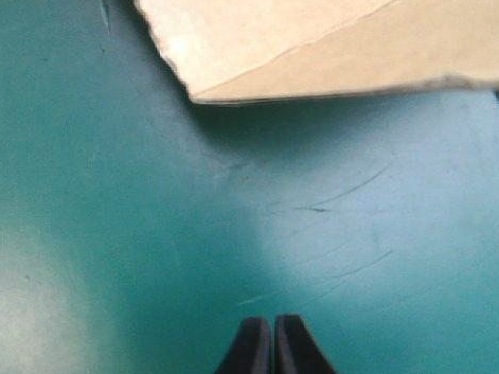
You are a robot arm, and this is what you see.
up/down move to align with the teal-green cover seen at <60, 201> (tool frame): Up: 0.020 m
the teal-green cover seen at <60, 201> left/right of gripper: Left
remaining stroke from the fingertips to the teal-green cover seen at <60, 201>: 0.050 m
